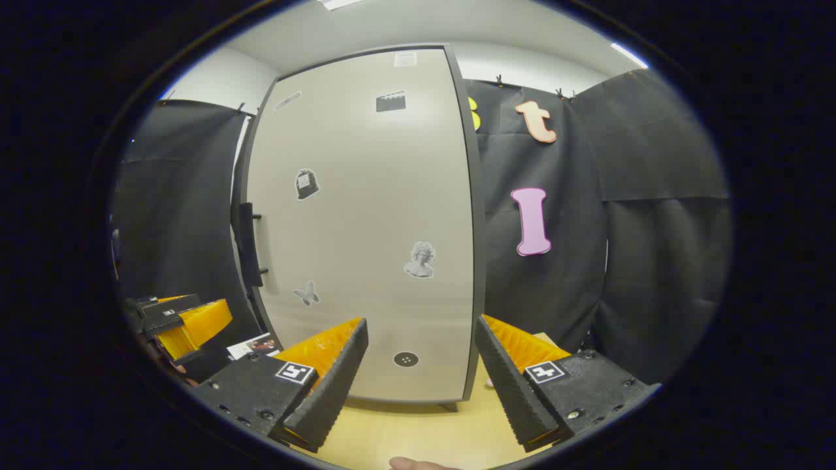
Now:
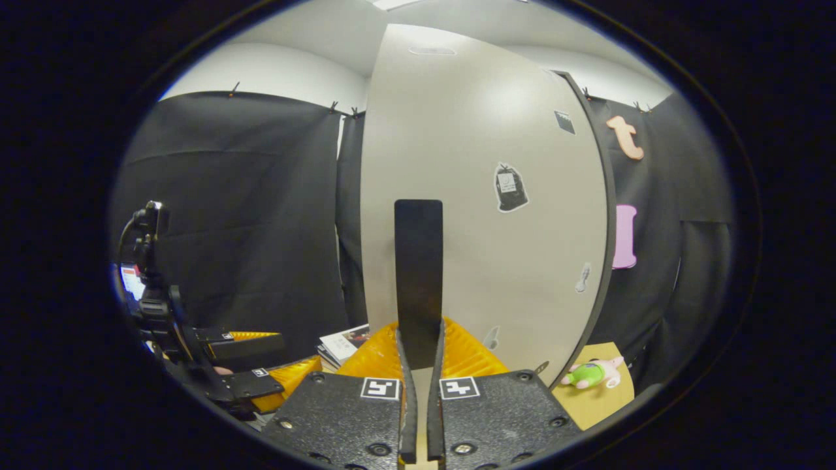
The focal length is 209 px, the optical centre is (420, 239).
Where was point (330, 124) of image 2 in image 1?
[233, 126]
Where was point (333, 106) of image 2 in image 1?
[240, 107]
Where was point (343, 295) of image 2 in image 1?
[248, 305]
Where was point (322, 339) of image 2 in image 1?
[229, 349]
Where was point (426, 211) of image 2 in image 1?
moved
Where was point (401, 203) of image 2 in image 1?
moved
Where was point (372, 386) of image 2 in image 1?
on the gripper
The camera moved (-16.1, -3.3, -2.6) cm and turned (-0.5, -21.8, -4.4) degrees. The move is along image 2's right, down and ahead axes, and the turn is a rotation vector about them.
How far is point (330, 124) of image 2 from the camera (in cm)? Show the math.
Same point in image 1: (233, 126)
Lens distortion: too large to triangulate
Depth by eye ≈ 95.5 cm
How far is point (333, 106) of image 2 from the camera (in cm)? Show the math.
Same point in image 1: (240, 107)
Lens distortion: too large to triangulate
Depth by eye ≈ 92.8 cm
